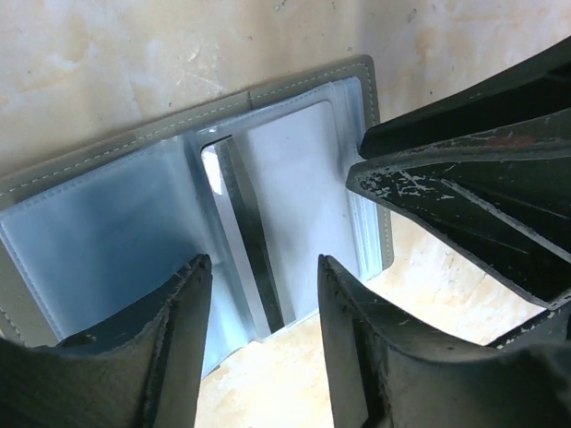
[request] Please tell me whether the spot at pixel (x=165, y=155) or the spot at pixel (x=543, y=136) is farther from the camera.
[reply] spot at pixel (x=165, y=155)
